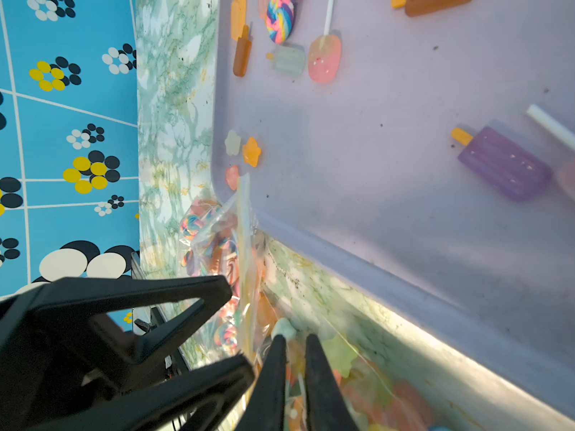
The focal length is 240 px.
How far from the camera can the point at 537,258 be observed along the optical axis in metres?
0.085

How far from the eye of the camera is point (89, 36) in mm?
461

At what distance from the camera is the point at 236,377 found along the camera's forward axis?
0.103m

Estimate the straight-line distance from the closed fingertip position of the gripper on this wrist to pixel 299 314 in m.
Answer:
0.088

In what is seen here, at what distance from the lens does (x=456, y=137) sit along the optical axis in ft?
0.326

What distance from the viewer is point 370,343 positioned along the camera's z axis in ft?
0.459

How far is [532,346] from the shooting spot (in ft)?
0.288

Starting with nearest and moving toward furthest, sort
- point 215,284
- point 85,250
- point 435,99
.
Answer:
point 435,99 < point 215,284 < point 85,250

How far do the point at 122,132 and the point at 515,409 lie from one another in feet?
2.250

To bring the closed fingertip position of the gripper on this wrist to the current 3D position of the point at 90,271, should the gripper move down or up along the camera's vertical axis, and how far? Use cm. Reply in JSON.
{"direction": "down", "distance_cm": 7.7}

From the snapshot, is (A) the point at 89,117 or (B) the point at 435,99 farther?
(A) the point at 89,117

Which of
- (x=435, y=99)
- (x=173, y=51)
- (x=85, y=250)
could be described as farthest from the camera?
(x=85, y=250)

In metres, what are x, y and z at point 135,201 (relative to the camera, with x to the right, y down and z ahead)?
(-0.378, -0.033, 0.599)

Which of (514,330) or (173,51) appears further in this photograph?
(173,51)

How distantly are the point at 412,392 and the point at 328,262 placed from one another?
2.81 inches

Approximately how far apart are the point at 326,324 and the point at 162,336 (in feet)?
0.327

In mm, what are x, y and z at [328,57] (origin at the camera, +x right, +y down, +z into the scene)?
(24, -85, 137)

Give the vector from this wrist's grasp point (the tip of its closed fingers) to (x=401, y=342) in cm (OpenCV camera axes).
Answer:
(5.8, 1.3, 3.0)

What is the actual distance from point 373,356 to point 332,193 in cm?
9.1

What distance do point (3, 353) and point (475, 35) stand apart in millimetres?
207

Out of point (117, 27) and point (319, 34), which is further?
point (117, 27)

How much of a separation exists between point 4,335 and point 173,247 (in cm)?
30.3

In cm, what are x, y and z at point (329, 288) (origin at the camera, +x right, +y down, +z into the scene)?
(2.8, 4.4, 15.8)

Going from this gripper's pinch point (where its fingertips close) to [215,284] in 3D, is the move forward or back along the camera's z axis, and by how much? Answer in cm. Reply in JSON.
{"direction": "forward", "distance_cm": 3.5}

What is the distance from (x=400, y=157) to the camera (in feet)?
0.380

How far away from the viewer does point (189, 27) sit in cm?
28.2

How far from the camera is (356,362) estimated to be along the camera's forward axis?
12.7 centimetres
